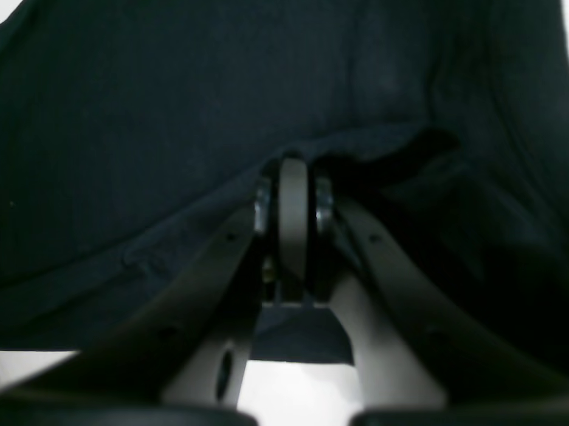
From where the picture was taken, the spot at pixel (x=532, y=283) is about 0.119 meters away.
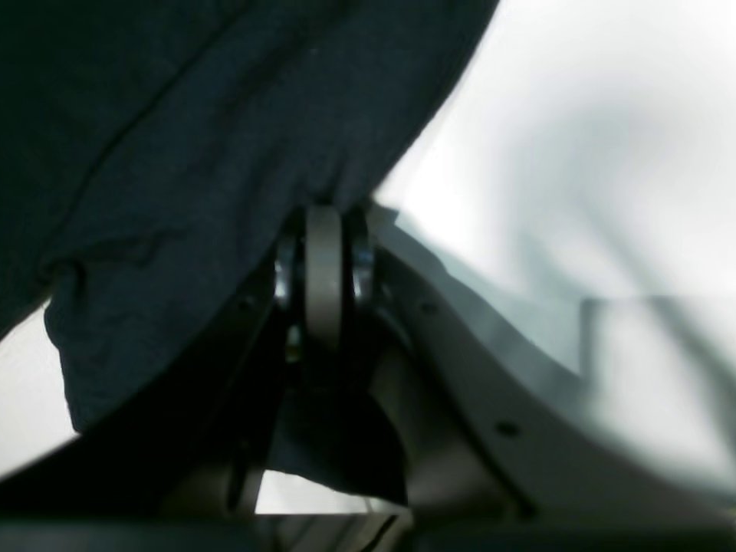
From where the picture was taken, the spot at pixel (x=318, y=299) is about 0.091 meters away.
